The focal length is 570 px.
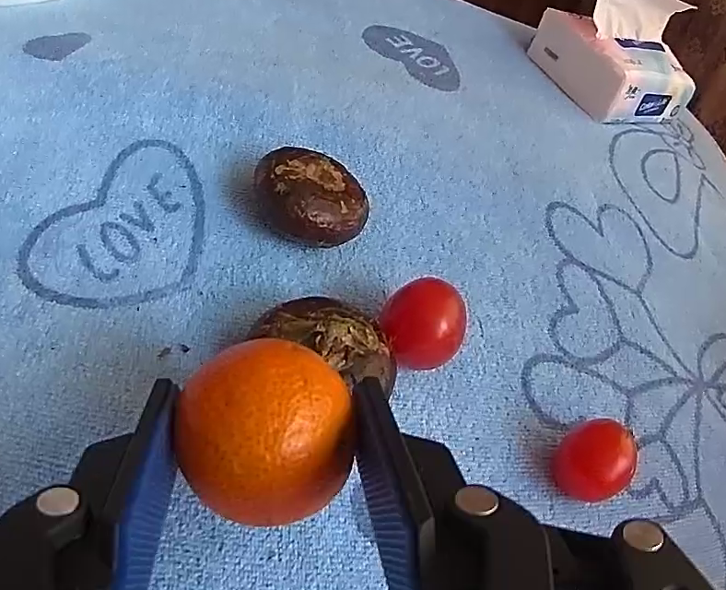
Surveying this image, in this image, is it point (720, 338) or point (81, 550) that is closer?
point (81, 550)

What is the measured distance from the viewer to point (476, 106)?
1.033ft

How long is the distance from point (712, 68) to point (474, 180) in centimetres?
94.7

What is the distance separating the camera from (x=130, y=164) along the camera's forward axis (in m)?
0.19

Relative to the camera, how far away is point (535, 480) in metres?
0.17

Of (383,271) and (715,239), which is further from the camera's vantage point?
(715,239)

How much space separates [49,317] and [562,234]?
22.0 cm

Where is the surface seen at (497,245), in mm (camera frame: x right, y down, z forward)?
(58, -20, 237)

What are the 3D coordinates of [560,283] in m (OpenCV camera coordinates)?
(0.086, -0.004, 0.235)

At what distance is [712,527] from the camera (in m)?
0.18

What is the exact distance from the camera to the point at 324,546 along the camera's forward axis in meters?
0.14

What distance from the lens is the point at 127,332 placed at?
0.15 metres

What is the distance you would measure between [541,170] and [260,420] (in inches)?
9.46

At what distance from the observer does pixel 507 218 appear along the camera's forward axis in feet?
0.82

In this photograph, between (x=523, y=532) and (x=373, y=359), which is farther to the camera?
(x=373, y=359)

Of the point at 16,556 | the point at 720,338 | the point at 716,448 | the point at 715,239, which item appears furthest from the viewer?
the point at 715,239

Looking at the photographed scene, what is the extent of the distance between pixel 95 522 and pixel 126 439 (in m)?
0.02

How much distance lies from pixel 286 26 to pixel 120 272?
211mm

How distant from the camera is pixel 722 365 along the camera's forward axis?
244 millimetres

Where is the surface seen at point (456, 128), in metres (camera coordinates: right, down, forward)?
(0.051, -0.086, 0.288)

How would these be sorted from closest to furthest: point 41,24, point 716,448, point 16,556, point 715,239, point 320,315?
1. point 16,556
2. point 320,315
3. point 716,448
4. point 41,24
5. point 715,239

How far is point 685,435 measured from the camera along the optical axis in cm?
20.4

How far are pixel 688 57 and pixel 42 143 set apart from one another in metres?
1.09
